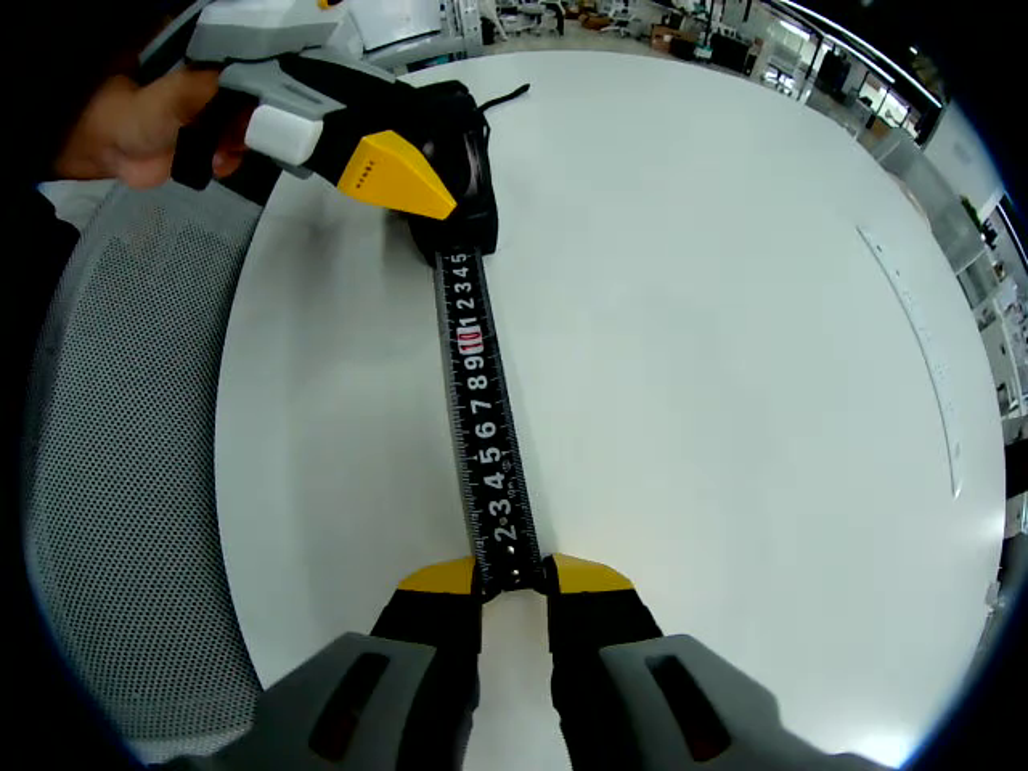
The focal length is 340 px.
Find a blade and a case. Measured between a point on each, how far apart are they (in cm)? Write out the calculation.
Blade: at (482, 418), depth ≈ 12.6 cm
Case: at (455, 185), depth ≈ 12.6 cm
Offset across the image ≈ 10.2 cm
Depth offset = 12.6 − 12.6 = 0.0 cm
Straight-line distance = √(offset across the image² + depth offset²) = √(10.2² + 0.0²) = 10.2 cm
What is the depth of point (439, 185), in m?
0.115
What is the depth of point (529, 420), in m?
0.145
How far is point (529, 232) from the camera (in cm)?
17.7
